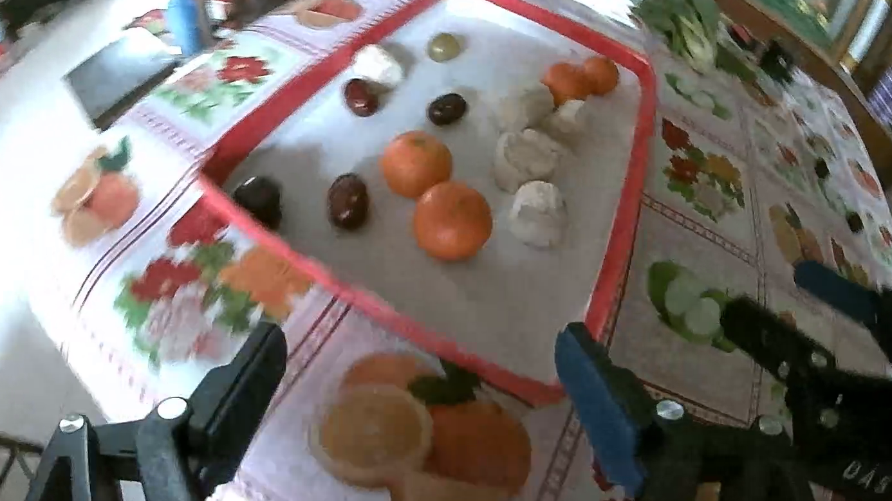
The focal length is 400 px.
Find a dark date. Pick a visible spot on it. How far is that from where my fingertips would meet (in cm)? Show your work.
Where the fingertips would meet: at (418, 322), depth: about 13.1 cm
Dark date: at (348, 192), depth: about 18.8 cm
Forward = object depth - fingertip depth = 18.8 - 13.1 = 5.7 cm
Right of the fingertips: about -3.4 cm
Down from the fingertips: about -4.8 cm
Distance = sqrt(forward^2 + right^2 + down^2) = sqrt(5.7^2 + (-3.4)^2 + (-4.8)^2) = 8.2 cm
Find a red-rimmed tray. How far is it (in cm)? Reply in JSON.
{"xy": [477, 311], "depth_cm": 17.7}
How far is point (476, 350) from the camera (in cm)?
16.6
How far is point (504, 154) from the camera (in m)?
0.20
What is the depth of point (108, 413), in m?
0.13
